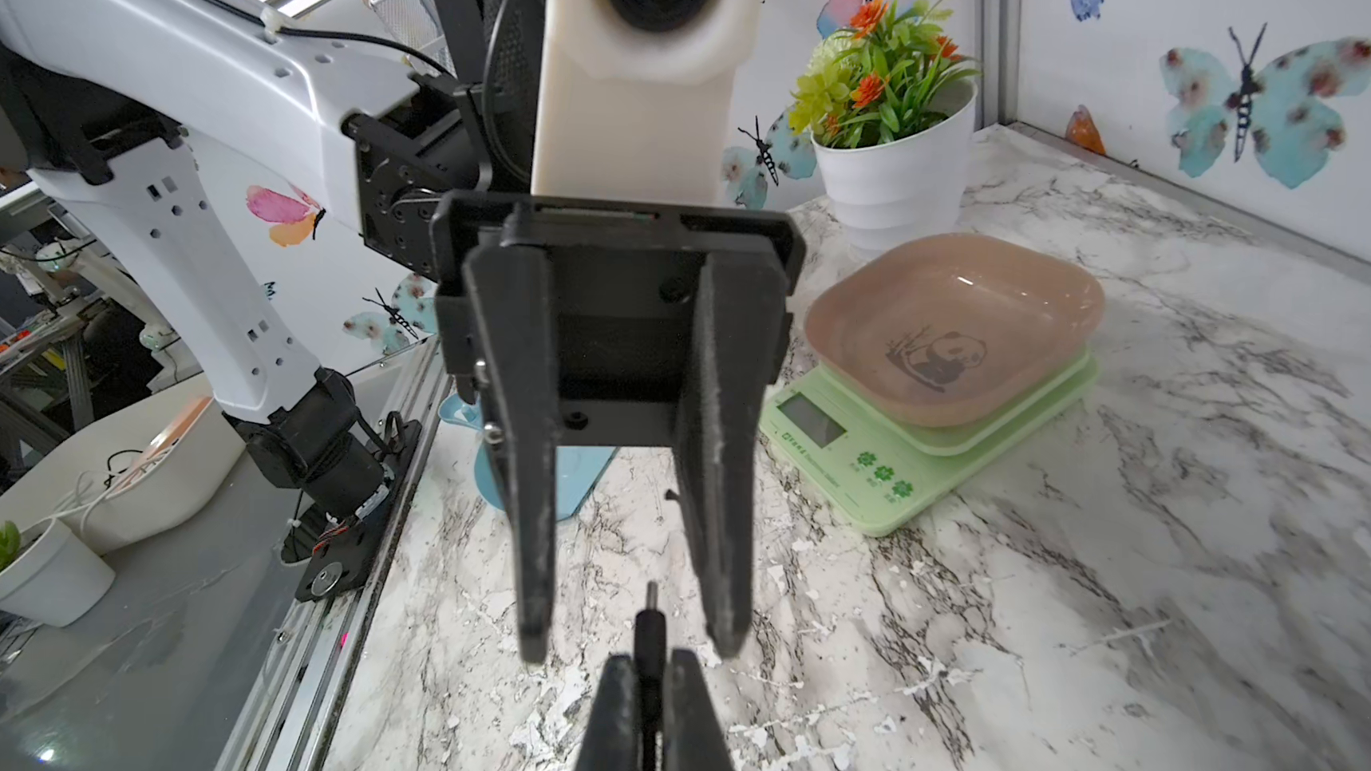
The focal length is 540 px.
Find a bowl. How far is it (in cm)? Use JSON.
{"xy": [959, 317], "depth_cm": 36.3}
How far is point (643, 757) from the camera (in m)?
0.07
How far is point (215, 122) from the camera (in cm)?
22.6
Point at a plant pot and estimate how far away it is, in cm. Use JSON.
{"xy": [54, 579], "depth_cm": 58.2}
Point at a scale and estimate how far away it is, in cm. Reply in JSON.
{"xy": [879, 467], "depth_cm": 32.8}
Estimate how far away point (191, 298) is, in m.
0.35
